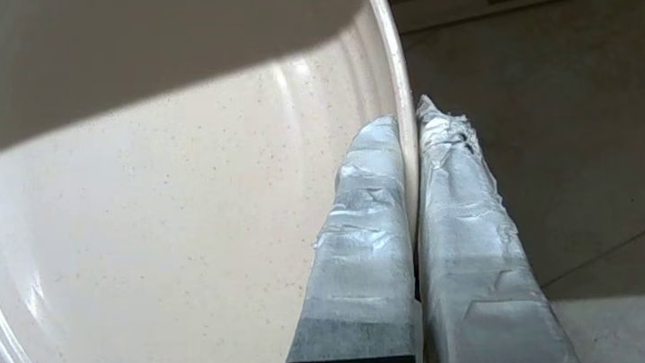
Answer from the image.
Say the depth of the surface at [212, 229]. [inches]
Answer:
7.7 in or so.
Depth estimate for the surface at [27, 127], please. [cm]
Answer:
Depth: 22.5 cm.
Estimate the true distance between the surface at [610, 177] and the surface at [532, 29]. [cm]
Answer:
roughly 20.2 cm
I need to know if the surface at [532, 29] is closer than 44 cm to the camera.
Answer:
no
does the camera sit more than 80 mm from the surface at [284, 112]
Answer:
yes
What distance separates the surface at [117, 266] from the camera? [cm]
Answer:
Close to 21.1 cm.
